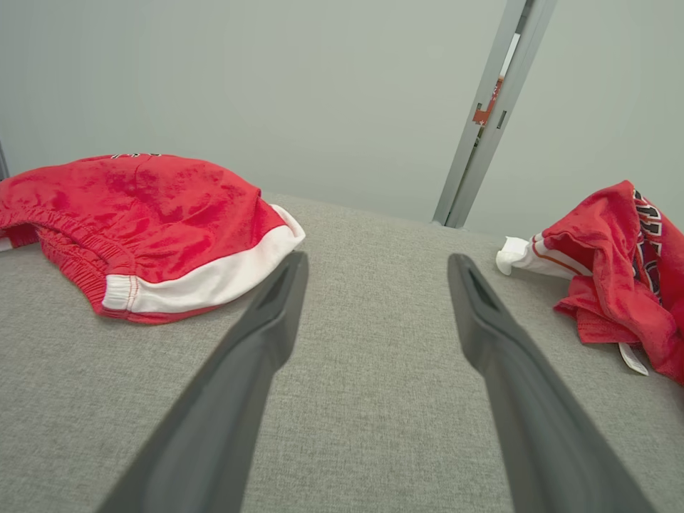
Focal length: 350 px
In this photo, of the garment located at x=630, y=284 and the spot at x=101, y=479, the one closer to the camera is the spot at x=101, y=479.
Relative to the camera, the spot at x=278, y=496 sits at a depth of 17.3 centimeters.
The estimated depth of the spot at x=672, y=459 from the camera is 21.3 centimeters.
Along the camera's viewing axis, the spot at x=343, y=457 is 19.1 centimeters out.
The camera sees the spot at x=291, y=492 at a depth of 17.5 centimeters.
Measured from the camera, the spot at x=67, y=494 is 16.1 centimeters away.
